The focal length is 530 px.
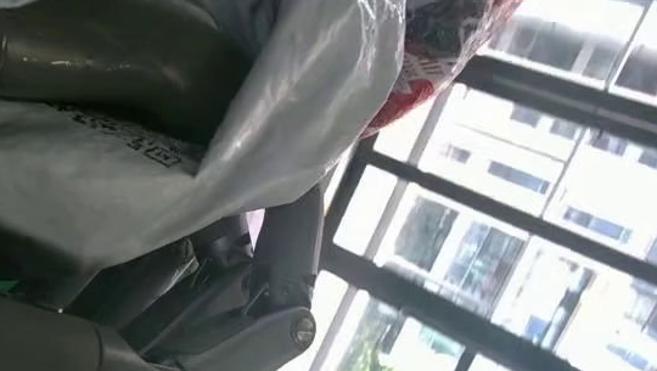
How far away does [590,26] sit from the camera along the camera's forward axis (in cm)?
237.0

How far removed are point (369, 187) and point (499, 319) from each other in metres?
0.816

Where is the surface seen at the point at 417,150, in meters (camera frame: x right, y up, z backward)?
(0.414, 0.162, -2.562)

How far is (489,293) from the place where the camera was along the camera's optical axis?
7.636ft

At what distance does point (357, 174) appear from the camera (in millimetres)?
2571

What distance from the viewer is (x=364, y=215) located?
254.1cm

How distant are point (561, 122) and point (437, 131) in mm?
509

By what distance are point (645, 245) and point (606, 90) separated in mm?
640

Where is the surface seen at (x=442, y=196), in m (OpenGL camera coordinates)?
(0.502, -0.054, -2.427)

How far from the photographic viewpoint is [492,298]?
91.31 inches

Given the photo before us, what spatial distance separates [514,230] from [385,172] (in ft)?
2.028

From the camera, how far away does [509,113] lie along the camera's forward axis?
2431 millimetres

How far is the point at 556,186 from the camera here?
7.615 feet

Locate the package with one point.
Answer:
(240,107)

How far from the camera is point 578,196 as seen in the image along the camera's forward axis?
2.288 m
